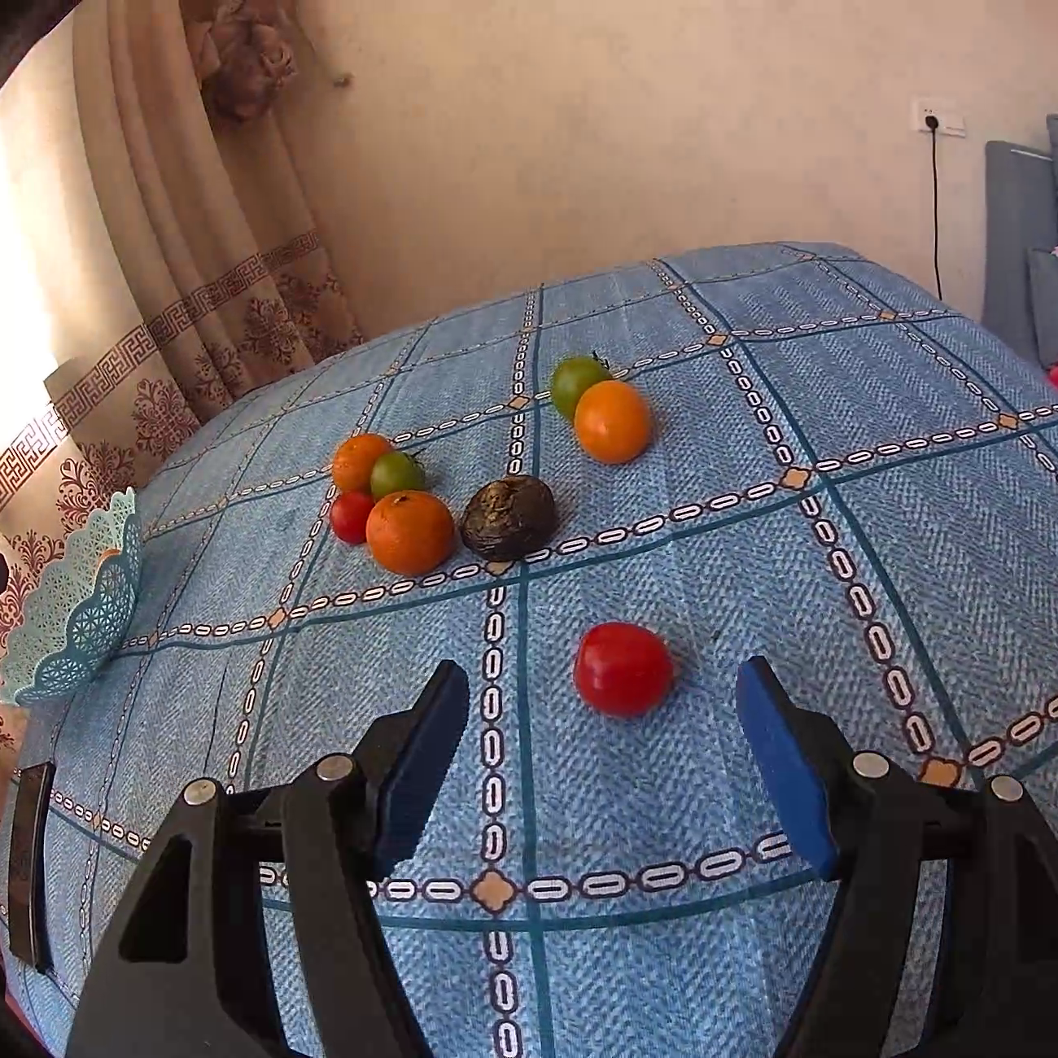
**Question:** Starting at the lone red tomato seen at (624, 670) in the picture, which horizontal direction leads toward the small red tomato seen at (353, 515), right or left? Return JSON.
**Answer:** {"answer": "left"}

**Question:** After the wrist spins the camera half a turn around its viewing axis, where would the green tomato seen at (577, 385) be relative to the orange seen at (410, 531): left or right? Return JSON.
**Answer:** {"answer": "left"}

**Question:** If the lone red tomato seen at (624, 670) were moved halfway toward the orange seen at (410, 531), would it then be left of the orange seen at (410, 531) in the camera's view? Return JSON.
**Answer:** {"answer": "no"}

